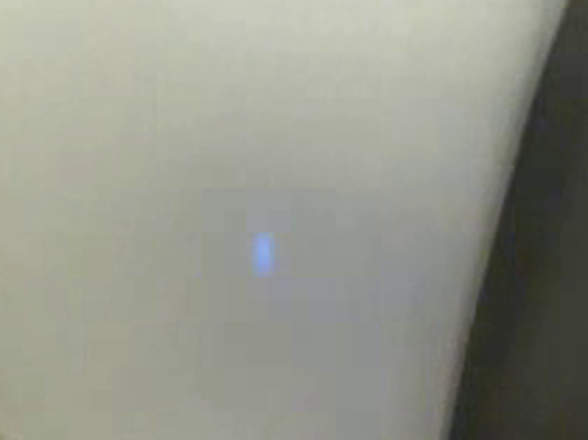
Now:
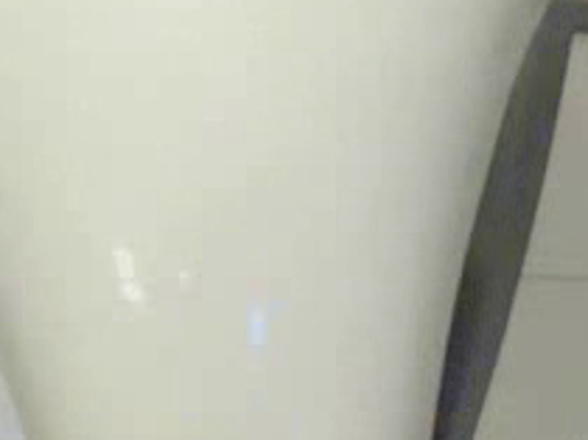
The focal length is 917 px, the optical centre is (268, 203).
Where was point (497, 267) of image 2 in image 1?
out of view
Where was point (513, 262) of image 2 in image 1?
out of view
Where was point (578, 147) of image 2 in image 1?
out of view
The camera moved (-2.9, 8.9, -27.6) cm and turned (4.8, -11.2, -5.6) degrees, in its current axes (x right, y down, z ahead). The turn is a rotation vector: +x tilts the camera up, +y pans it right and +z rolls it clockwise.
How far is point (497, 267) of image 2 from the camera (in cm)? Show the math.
Same point in image 1: out of view, so can't triangulate
Estimated depth: about 44.3 cm
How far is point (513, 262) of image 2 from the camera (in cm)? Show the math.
Same point in image 1: out of view, so can't triangulate
Estimated depth: about 44.0 cm
